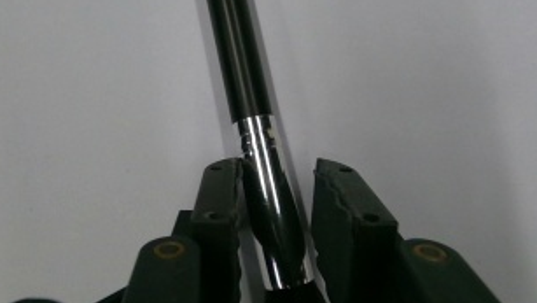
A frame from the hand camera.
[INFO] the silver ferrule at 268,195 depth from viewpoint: 9 cm
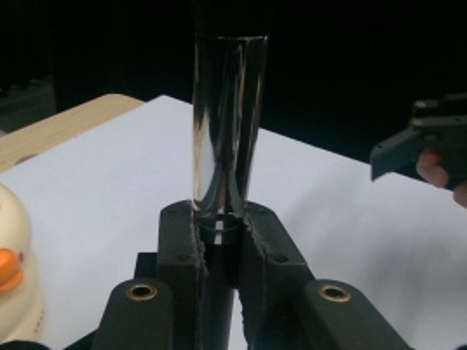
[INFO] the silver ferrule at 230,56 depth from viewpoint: 7 cm
